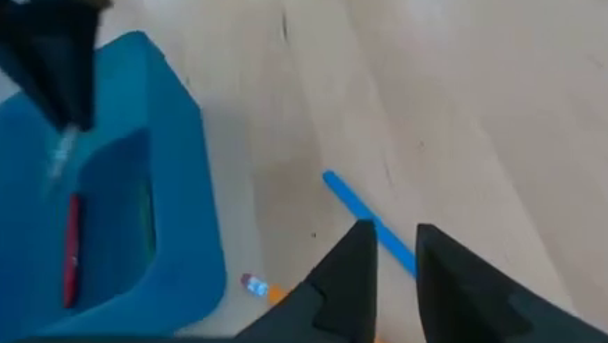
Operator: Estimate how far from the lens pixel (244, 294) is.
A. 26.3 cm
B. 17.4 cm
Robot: A
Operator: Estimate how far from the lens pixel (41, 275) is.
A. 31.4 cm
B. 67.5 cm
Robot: A
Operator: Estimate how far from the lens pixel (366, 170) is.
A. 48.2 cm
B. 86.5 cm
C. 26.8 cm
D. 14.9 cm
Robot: C
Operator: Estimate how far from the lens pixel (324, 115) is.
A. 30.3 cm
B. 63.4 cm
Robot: A
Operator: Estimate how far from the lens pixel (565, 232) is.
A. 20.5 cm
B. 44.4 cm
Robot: A
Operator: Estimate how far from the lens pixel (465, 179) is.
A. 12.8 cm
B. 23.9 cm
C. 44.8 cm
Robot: B
